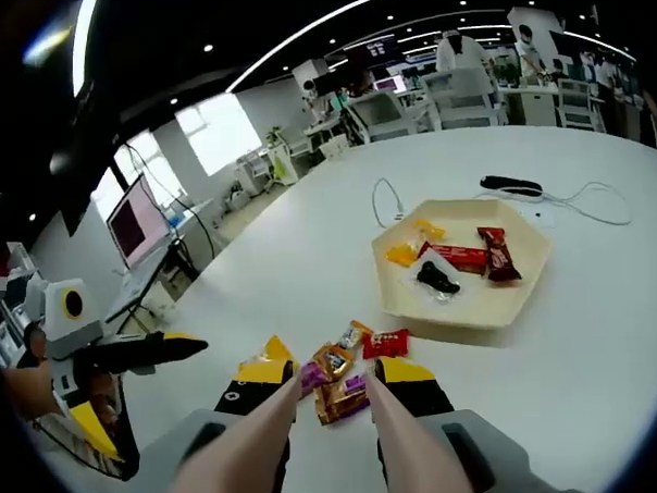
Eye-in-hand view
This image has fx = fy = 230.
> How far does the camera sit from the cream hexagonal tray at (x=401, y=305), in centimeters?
About 22.2 cm from the camera.
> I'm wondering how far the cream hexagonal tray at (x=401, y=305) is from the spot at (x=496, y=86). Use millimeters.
Roughly 2561 mm.
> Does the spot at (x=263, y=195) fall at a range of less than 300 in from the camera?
yes
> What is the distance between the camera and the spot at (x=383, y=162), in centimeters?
Its depth is about 62.8 cm.
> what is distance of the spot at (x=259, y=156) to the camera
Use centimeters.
Roughly 403.8 cm.
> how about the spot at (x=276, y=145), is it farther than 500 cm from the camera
no
